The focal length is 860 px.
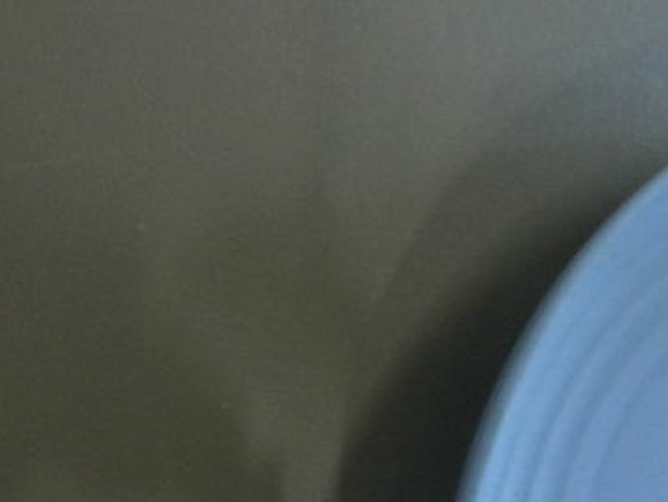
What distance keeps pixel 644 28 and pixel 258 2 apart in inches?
3.53

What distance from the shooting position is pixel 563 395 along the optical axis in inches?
6.98

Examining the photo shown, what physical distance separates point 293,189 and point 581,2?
0.078 meters

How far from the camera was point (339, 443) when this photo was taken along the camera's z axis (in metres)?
0.174

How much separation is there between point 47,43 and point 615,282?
0.393 feet

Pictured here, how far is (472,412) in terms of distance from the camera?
18.2 cm

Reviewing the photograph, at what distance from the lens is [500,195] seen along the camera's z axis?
182 mm

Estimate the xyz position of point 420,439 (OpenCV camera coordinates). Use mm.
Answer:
(18, 39, 178)

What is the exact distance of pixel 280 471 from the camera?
171 millimetres

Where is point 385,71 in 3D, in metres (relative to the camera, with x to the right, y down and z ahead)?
(0.011, -0.037, 0.174)

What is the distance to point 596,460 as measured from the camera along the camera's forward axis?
7.33 inches

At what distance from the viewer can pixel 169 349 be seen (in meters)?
0.164

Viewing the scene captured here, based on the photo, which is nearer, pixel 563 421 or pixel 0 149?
pixel 0 149

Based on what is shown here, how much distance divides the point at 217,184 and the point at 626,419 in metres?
0.103

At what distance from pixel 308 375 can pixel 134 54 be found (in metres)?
0.069

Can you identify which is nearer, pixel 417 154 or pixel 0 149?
pixel 0 149

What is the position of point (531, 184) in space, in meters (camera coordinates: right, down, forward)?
(0.043, -0.014, 0.184)

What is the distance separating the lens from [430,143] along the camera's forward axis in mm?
177

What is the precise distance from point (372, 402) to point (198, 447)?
0.035m

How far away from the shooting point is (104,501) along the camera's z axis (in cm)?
16.2
